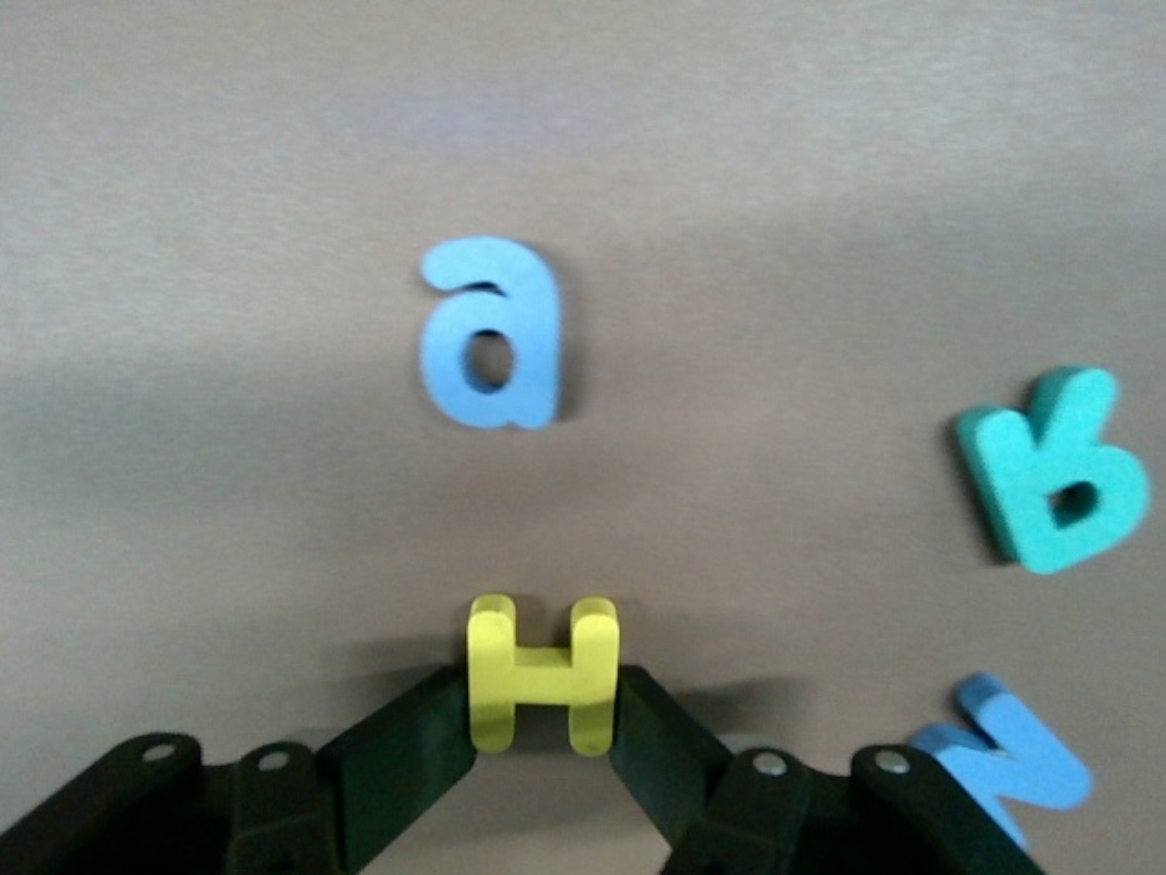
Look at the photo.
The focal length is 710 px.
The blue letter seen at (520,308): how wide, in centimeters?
2.3 centimeters wide.

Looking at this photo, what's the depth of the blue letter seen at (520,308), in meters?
I'd say 0.121 meters.

